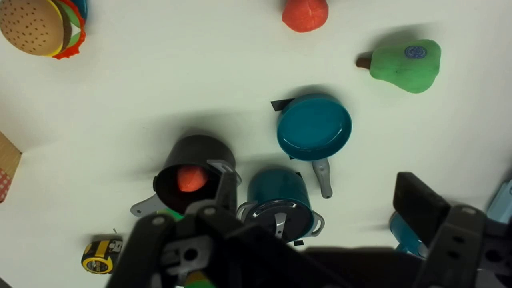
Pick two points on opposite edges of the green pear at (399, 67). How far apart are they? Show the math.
Physical size ≈ 6.1 cm
Opposite edges: (395, 44), (404, 90)
Size in pixels = √((404 - 395)² + (90 - 44)²) = 47 px
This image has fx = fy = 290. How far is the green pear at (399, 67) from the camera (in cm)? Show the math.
Distance = focal length × physical size / size in pixels = 290 × 6.1 / 47 = 37.6 cm
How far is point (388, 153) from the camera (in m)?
0.51
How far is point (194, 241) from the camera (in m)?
0.11
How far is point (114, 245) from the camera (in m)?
0.60
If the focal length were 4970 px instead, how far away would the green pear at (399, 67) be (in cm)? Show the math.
Distance = focal length × physical size / size in pixels = 4970 × 6.1 / 47 = 645.0 cm
